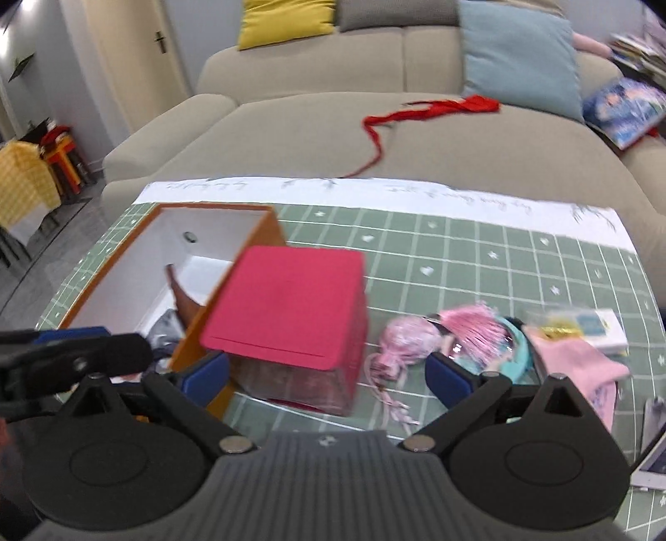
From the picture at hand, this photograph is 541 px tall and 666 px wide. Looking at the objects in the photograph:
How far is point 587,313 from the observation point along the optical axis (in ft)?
0.861

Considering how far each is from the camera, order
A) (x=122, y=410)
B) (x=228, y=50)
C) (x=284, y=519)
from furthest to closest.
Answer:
(x=228, y=50) → (x=122, y=410) → (x=284, y=519)

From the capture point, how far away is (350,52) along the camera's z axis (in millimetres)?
925

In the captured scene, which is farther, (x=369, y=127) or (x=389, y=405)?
(x=369, y=127)

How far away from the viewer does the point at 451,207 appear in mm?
471

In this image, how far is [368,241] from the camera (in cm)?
44.7

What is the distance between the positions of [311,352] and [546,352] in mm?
233

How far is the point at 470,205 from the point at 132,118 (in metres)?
2.596

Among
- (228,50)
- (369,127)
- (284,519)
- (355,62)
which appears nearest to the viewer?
(284,519)

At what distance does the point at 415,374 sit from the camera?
304 millimetres

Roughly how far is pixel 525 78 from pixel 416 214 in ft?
2.370

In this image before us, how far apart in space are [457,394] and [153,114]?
2922 millimetres

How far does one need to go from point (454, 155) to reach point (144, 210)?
27.98 inches

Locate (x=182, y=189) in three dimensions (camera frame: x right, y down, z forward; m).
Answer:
(-0.350, -0.220, 0.671)

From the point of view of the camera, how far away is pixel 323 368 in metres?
0.206

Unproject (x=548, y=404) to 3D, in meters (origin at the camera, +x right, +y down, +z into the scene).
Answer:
(0.066, 0.037, 0.071)

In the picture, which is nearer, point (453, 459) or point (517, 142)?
point (453, 459)

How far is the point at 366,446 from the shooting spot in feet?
0.203

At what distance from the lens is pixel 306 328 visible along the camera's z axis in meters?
0.228

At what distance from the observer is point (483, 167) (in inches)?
21.30

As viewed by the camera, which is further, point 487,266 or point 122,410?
point 487,266

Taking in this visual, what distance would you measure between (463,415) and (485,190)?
0.536 m

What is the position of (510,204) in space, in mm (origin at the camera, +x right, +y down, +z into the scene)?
(310, -131, 457)
